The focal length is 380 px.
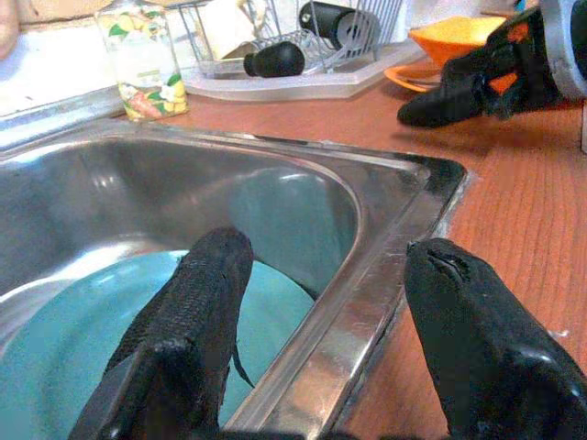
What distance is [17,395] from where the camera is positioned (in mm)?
236

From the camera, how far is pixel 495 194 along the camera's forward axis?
8.78 inches

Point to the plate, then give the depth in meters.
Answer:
[64,339], 0.284 meters

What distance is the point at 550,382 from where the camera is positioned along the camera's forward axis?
5.8cm

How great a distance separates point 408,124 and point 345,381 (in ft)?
0.86

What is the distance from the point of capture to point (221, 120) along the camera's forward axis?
16.77 inches

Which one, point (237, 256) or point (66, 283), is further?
point (66, 283)

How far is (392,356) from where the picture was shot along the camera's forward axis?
5.39 inches

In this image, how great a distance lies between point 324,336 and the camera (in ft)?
0.46

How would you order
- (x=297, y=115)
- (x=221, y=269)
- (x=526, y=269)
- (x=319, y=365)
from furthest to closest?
(x=297, y=115)
(x=526, y=269)
(x=319, y=365)
(x=221, y=269)

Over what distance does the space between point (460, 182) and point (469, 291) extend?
17.5 cm

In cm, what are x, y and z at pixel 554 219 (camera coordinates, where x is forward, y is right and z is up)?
(19.6, 13.7, 0.1)

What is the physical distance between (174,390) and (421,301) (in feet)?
0.20

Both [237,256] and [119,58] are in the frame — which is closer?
[237,256]

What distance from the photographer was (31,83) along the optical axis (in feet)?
1.45

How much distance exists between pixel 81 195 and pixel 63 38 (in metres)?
0.21

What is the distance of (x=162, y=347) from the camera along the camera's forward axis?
5.9 cm

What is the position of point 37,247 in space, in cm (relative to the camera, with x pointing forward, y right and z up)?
(39.0, -27.4, -2.8)
